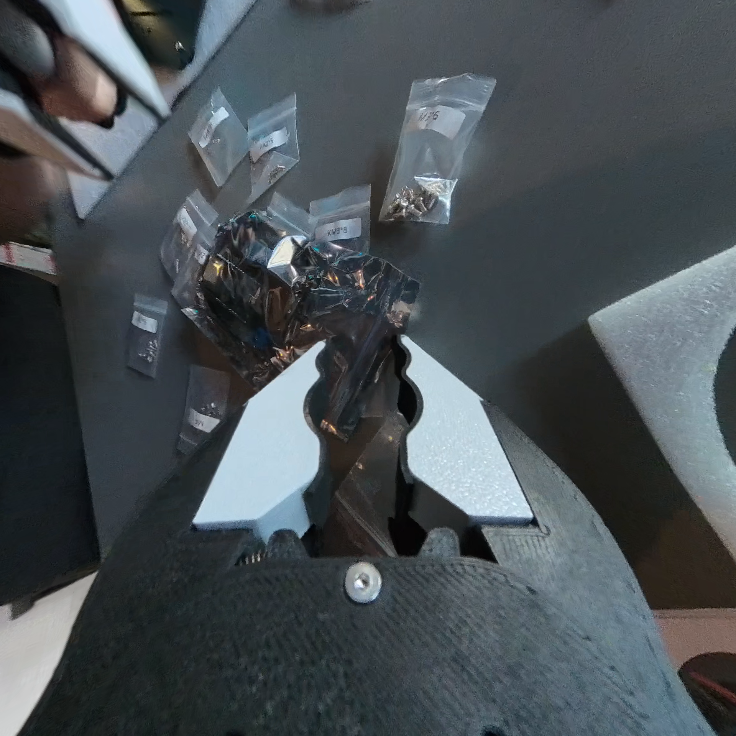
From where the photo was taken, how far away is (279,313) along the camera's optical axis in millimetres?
162

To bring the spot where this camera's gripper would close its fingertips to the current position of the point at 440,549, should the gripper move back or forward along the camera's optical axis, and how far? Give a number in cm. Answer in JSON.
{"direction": "back", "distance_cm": 9.6}

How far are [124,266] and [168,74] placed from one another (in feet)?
0.507

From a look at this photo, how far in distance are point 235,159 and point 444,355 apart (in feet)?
0.644

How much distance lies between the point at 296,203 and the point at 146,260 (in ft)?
0.504

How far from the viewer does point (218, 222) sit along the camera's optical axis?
216 millimetres

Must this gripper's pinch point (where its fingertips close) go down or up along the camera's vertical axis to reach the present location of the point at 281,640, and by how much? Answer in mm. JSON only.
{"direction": "down", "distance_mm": 52}

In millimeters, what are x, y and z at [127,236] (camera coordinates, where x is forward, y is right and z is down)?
(267, -208, -114)

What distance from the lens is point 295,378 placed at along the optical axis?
0.344 ft

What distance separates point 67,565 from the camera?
272 mm

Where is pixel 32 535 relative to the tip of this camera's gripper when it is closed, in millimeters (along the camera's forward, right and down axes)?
(97, -270, 148)

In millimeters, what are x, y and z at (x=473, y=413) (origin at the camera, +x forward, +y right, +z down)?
(90, 31, 13)

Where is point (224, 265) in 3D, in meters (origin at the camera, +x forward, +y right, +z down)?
(0.175, -0.081, -0.058)

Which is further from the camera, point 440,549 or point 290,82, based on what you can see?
point 290,82

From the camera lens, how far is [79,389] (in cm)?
29.2

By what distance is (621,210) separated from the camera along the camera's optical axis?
0.387 feet

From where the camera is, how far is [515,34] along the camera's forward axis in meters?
0.137

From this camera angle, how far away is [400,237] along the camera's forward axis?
0.157m

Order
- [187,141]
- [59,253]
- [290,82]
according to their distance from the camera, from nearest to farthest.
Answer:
[290,82] → [187,141] → [59,253]

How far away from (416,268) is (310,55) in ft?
0.508

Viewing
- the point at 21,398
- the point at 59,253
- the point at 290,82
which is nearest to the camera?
the point at 290,82

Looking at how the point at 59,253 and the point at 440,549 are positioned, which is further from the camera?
the point at 59,253

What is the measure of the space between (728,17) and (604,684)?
0.652 ft

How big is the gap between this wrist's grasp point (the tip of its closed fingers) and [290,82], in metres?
0.176

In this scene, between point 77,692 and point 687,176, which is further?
point 687,176

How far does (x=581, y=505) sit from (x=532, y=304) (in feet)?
0.291

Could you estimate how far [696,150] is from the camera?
109 mm
